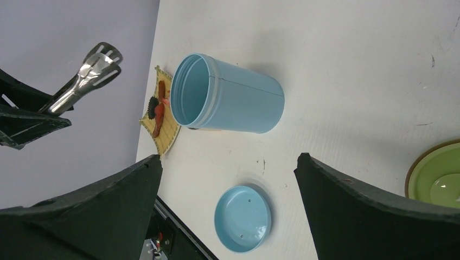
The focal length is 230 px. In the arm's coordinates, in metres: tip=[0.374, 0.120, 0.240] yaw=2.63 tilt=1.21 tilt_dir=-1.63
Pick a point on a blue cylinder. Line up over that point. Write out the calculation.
Blue cylinder: pixel (225, 97)
Where the gripper would land: (361, 160)
Gap right in the picture ~ -0.114 m
Gap up in the picture ~ 0.082 m
Picture right, in the arm's axes = (cos(yaw), sin(yaw)) = (cos(2.63), sin(2.63)) = (-0.872, 0.490)
Picture up, in the arm's axes = (-sin(yaw), cos(yaw)) = (-0.490, -0.872)
Move = gap right * picture right + gap up * picture up = -0.114 * (-0.872, 0.490) + 0.082 * (-0.490, -0.872) = (0.059, -0.127) m
New position = tip + move = (0.374, 0.120) + (0.059, -0.127) = (0.433, -0.007) m
Length of the move = sqrt(0.059**2 + (-0.127)**2) = 0.140 m
Lined up before the move (within 0.02 m)? 0.140 >= 0.02, so no
